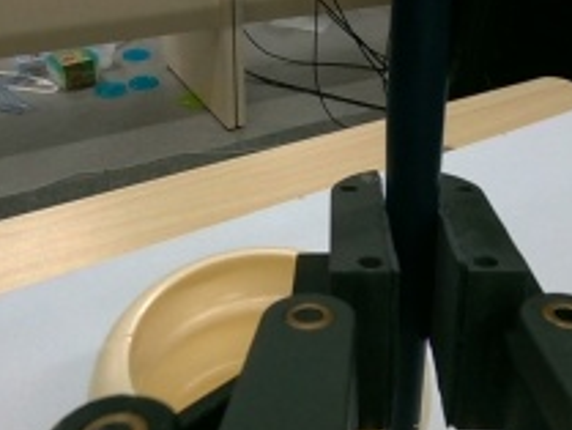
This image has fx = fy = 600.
The Euclidean distance from the surface at [209, 373] to the surface at [212, 327] measures 0.8in.
By my estimate, the surface at [414, 395] is 4.2in from the camera.
From the surface at [425, 42] to the surface at [23, 97] it is 82.5in.
In this photo, of the surface at [425, 42] and the surface at [209, 373], the more distant one is the surface at [209, 373].
